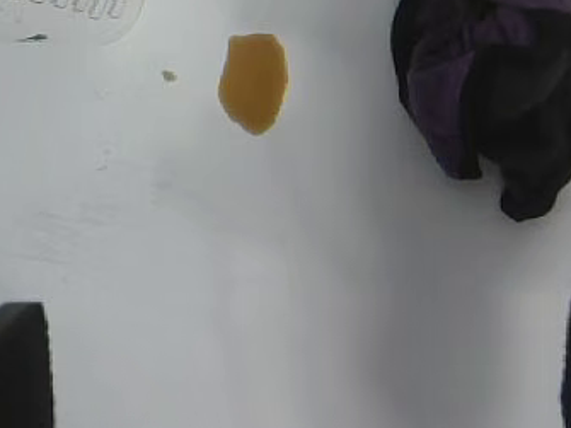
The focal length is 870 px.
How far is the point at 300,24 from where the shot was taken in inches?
15.85

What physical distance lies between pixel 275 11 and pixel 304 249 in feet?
0.376

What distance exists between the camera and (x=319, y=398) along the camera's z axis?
0.389 meters

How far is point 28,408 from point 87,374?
1.178ft

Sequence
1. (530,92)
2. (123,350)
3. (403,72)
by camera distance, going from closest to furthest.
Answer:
(530,92)
(403,72)
(123,350)

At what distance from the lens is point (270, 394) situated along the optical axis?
0.403 metres

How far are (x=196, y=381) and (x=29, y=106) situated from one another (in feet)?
0.617

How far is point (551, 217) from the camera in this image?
33.9 cm

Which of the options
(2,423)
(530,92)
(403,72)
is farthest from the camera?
(403,72)

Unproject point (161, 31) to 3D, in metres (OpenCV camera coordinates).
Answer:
(-0.065, -0.095, 0.448)

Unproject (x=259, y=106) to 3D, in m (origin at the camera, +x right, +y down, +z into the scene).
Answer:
(-0.012, -0.051, 0.410)

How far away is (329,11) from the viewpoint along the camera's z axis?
0.394m

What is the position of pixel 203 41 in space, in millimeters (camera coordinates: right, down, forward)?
(-41, -86, 432)

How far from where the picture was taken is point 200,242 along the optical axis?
1.404ft

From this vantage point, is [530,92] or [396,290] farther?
[396,290]

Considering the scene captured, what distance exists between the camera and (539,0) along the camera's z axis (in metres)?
0.293

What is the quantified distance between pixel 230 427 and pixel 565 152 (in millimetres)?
201

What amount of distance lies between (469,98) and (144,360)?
225 mm

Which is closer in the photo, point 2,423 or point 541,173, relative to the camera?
point 2,423

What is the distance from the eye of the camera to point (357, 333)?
0.381 meters

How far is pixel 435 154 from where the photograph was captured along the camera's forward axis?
1.107 feet

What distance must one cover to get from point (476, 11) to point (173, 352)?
22.4 cm

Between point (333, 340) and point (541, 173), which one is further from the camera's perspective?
point (333, 340)
